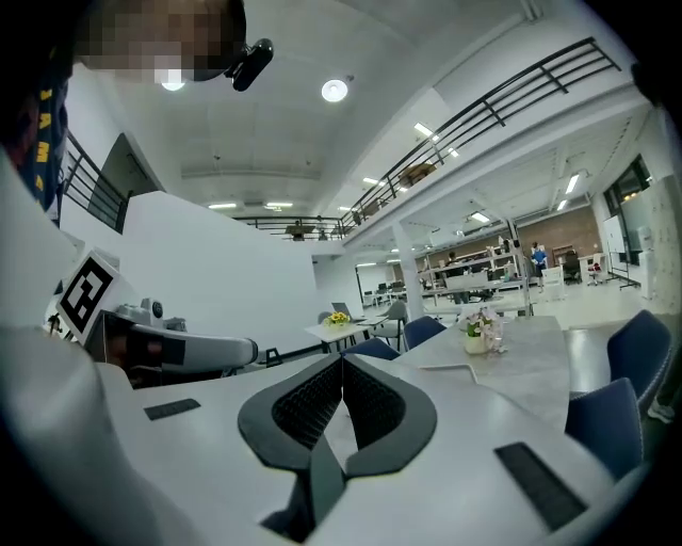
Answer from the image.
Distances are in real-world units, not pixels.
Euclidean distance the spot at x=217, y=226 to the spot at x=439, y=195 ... 3.73 m
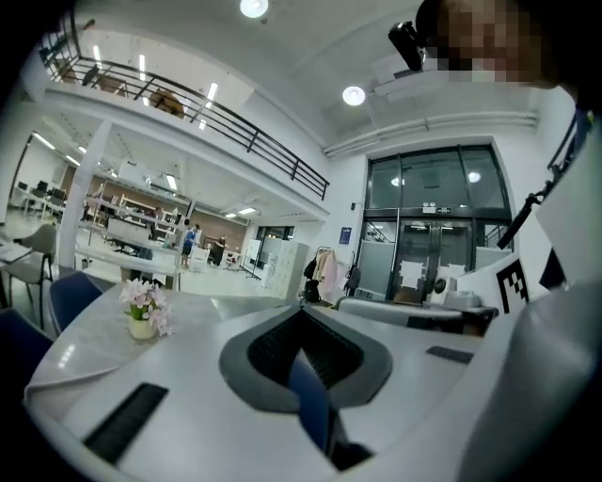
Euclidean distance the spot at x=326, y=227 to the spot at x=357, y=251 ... 1.14 m
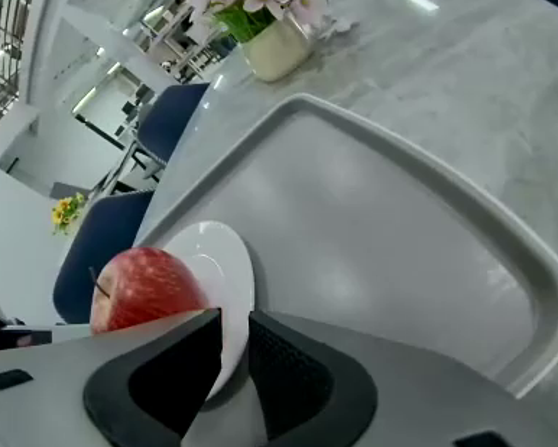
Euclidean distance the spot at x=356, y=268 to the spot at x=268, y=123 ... 0.17 m
